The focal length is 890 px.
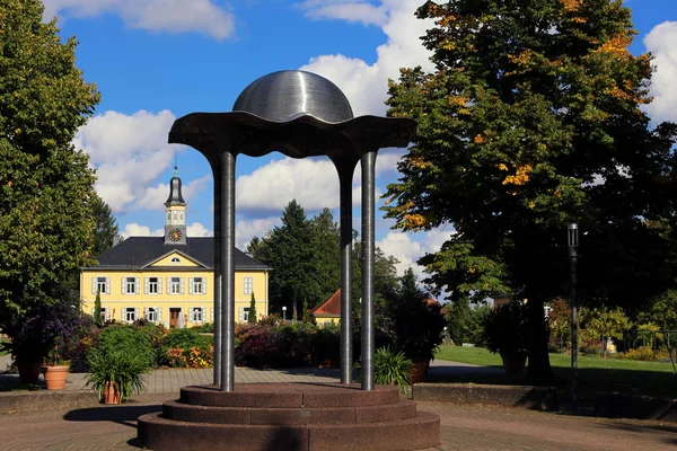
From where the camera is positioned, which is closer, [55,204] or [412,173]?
[55,204]

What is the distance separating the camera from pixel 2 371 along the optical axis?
101 feet

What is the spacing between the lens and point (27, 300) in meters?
20.5

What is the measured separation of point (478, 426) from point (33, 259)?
10061 millimetres

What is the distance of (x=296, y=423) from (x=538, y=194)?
41.2ft

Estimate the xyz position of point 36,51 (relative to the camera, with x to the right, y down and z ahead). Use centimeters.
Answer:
(-686, -396, 2020)

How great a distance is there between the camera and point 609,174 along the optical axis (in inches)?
964

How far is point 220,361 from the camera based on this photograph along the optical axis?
13445 mm

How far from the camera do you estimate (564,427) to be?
15.6 metres

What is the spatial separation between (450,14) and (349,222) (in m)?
11.8

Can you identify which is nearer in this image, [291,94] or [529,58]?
[291,94]

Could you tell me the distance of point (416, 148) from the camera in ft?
79.0

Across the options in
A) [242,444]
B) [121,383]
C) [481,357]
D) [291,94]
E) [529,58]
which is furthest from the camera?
[481,357]

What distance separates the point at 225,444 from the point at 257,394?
3.22 feet

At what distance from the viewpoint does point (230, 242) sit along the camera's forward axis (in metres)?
13.6

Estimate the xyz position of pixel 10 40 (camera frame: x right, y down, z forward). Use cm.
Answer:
(-728, -412, 1973)

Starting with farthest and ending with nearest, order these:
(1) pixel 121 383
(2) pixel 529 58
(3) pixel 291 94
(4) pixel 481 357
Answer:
(4) pixel 481 357 > (2) pixel 529 58 > (1) pixel 121 383 > (3) pixel 291 94

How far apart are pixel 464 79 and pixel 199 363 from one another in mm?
14865

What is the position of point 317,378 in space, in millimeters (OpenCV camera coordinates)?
(-603, 4420, 25688)

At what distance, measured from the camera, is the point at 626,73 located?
23.3 meters

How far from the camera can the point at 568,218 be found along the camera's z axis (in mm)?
21812

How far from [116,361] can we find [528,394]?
872 cm

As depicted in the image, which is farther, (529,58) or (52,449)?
(529,58)
